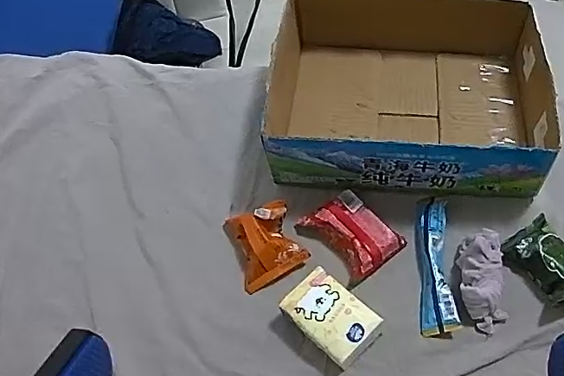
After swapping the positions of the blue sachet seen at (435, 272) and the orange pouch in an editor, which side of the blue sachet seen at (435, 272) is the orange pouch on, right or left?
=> right
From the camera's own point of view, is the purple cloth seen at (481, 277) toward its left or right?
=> right
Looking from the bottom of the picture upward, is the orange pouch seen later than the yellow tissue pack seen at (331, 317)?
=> yes
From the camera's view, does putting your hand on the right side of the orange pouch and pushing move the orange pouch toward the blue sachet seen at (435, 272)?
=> no
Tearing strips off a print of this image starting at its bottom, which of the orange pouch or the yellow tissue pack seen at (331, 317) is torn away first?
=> the yellow tissue pack
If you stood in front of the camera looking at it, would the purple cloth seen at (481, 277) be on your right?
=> no
